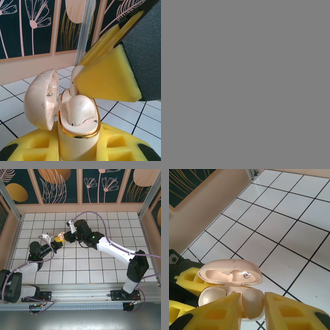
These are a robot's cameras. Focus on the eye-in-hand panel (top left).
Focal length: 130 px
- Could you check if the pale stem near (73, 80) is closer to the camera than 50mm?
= no
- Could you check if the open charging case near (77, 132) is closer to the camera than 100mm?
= yes
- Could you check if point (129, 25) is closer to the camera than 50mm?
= no
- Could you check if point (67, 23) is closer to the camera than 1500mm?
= yes
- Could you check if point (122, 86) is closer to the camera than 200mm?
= yes
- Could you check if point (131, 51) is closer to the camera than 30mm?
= no
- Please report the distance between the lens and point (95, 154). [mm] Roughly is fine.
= 66
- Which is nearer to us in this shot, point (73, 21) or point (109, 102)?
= point (109, 102)
